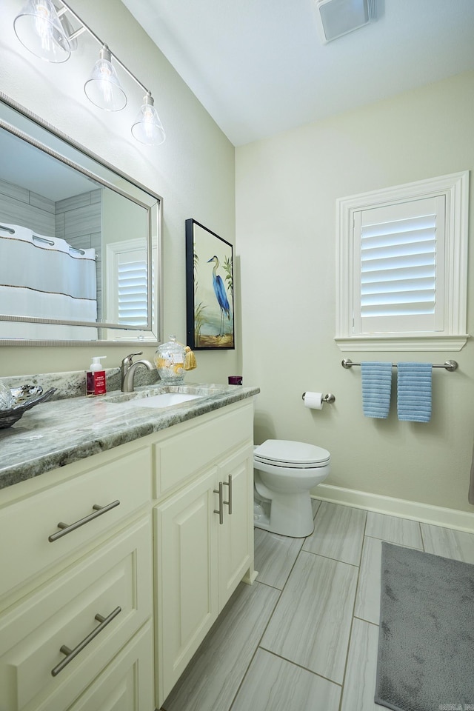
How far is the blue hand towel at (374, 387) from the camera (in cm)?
196.6
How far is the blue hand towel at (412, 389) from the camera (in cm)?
186.8
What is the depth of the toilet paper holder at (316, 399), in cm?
217.6
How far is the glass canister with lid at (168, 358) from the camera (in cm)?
153.7
